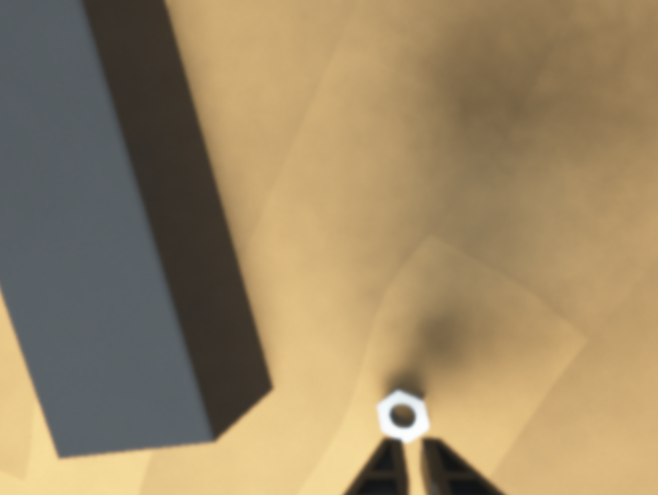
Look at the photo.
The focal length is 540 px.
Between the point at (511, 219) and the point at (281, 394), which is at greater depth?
point at (281, 394)
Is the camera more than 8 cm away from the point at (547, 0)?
yes
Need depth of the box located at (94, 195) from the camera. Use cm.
13.1
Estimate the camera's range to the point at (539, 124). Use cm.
13.0
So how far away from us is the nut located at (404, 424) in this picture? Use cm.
14.9
